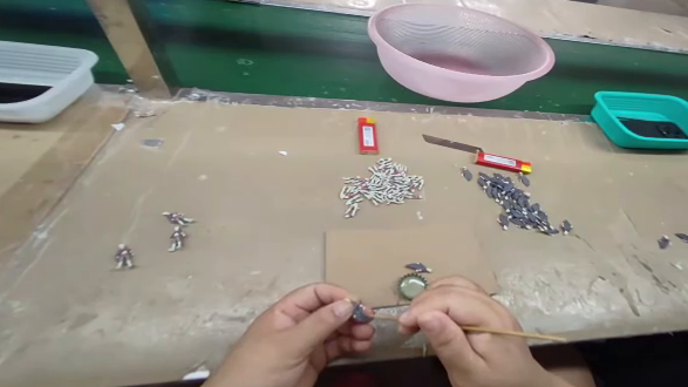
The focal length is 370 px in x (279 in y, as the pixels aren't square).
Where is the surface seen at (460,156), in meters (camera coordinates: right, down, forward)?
(0.171, -0.069, 0.516)

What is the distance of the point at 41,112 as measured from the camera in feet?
1.68

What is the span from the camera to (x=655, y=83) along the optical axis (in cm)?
69.7

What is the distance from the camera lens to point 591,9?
96.4cm

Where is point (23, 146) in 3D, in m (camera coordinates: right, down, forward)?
(-0.367, -0.082, 0.511)

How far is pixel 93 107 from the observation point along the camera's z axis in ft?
1.81

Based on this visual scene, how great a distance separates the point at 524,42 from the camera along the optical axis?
56.8 centimetres

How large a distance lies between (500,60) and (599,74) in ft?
1.01

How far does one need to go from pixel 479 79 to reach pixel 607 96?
0.852ft

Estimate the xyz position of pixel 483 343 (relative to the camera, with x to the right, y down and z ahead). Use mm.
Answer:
(95, 128, 264)

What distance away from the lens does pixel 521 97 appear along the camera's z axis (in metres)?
0.61

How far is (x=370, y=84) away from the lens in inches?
24.70

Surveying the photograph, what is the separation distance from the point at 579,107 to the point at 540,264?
43.0 centimetres

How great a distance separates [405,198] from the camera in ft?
1.54

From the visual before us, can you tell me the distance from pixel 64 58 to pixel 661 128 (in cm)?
96.5

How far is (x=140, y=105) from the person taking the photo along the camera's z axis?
0.55 meters
